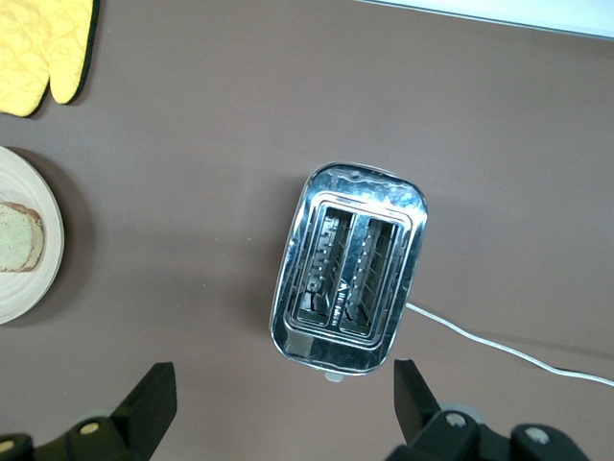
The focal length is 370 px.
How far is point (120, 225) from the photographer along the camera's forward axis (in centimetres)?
61.4

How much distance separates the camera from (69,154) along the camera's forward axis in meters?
0.606

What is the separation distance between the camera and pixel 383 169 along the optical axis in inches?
23.85

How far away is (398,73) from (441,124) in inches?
4.24

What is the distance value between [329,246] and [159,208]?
0.312 m

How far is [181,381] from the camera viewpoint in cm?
63.0

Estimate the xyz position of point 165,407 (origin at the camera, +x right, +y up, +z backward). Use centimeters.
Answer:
(-5.4, -6.6, -13.9)

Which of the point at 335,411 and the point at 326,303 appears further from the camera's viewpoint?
the point at 335,411

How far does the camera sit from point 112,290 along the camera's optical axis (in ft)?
2.036

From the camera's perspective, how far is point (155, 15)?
23.29 inches

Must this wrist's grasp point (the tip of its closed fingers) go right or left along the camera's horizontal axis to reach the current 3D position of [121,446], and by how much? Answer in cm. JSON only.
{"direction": "left", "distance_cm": 3.7}

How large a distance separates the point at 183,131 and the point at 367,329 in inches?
16.68

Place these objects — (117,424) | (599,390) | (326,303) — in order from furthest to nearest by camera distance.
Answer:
(599,390)
(326,303)
(117,424)

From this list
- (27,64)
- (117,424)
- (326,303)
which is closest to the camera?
(117,424)

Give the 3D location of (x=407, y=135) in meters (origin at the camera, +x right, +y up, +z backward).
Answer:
(0.159, 0.156, -0.602)

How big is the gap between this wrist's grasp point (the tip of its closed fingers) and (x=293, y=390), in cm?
51.1

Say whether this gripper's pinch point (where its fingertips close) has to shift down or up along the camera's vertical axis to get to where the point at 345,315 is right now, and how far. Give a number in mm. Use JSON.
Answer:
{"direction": "down", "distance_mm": 47}

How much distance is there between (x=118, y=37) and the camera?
59.4cm

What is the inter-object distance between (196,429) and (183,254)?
303mm

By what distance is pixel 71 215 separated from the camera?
61.4 cm

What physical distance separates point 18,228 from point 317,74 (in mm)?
529

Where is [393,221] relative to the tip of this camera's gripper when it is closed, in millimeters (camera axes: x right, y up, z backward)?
(108, 72, -266)

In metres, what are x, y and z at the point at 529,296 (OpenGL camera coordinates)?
(0.368, -0.107, -0.616)

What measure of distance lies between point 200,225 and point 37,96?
324 mm

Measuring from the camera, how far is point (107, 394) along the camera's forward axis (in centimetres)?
63.1

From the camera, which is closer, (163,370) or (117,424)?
(117,424)

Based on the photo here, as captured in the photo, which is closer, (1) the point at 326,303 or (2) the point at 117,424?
(2) the point at 117,424
